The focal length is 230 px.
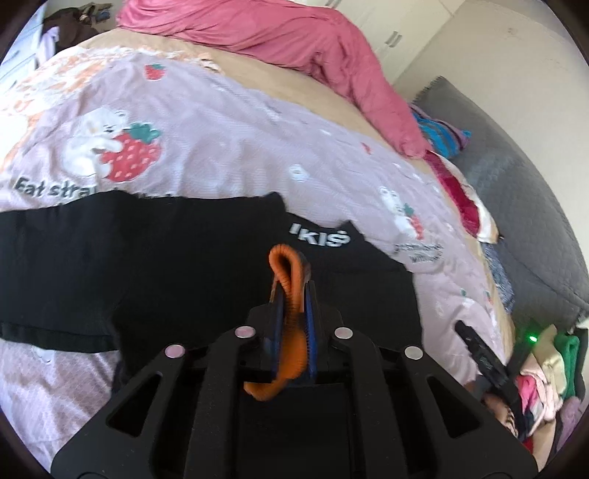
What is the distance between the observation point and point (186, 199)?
0.23m

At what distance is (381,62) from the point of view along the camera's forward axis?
76.27 inches

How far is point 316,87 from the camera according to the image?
843 millimetres

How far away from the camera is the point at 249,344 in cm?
7.0

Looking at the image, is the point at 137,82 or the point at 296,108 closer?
the point at 137,82

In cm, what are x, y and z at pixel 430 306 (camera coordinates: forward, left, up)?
(36.1, -25.9, -13.5)

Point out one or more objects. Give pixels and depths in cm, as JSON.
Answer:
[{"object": "bedspread", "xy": [228, 147], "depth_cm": 31.3}, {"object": "T-shirt", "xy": [154, 254], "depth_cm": 17.5}, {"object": "sleeve cuff", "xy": [289, 313], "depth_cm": 10.2}]

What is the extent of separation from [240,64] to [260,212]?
2.216 ft

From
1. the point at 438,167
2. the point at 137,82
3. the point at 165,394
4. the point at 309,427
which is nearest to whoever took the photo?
the point at 165,394

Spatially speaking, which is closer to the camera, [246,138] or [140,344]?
[140,344]

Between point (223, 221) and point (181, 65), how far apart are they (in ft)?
1.50

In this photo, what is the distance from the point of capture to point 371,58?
33.38 inches

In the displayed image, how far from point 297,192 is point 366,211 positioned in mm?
146

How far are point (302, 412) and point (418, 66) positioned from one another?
3.12 meters

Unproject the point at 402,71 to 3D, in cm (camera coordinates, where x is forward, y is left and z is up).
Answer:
(201.5, -132.3, 199.9)

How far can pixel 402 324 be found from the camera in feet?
0.94

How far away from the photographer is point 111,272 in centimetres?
14.3

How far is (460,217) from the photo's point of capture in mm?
866
